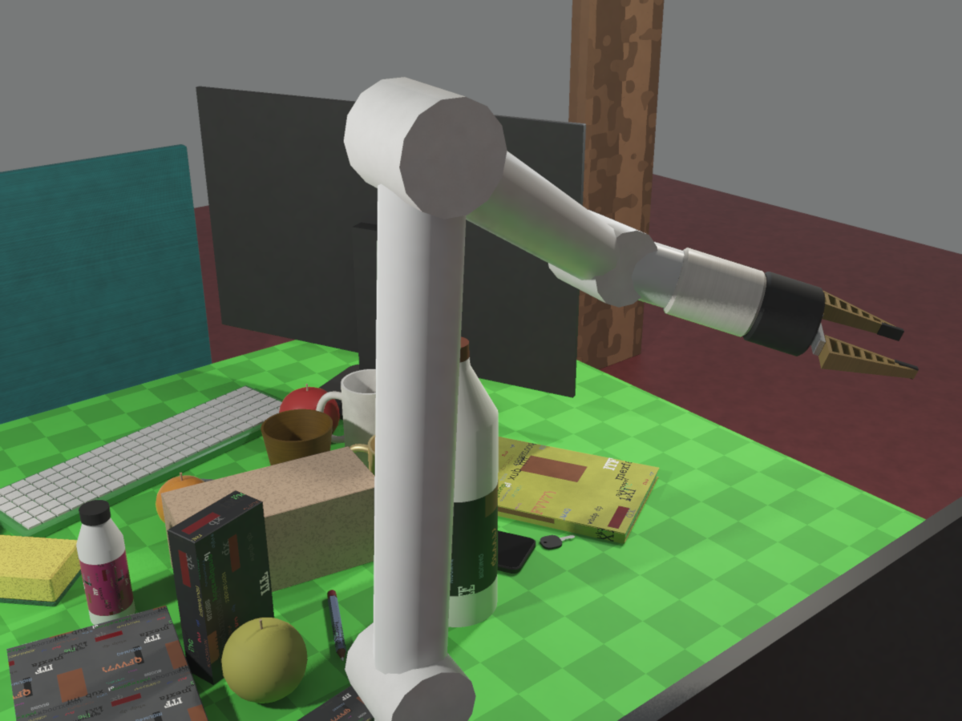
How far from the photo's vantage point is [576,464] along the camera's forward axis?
1.415 m

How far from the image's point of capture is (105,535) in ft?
3.593

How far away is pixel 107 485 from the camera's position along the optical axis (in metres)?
1.364

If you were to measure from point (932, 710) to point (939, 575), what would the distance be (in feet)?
0.739

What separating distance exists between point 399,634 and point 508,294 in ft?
2.458

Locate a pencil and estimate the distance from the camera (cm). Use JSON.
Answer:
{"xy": [337, 624], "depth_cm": 111.9}

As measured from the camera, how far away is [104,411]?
1591 millimetres

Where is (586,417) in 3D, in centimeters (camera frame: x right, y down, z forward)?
(15.5, 8.5, 156.9)

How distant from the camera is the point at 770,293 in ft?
3.148

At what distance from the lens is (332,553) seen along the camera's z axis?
1205 millimetres

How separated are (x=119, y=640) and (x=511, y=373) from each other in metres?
0.647

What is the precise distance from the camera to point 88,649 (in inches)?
41.44

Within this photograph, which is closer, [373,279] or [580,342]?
[373,279]

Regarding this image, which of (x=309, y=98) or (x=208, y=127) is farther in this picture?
(x=208, y=127)

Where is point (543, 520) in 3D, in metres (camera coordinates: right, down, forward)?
(0.077, 0.196, 1.303)

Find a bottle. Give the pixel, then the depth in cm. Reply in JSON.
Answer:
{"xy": [103, 564], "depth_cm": 109.9}

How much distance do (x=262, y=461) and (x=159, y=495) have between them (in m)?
0.196

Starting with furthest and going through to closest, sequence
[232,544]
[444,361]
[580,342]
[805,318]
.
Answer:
1. [580,342]
2. [232,544]
3. [805,318]
4. [444,361]

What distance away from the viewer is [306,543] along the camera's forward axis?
3.883 ft
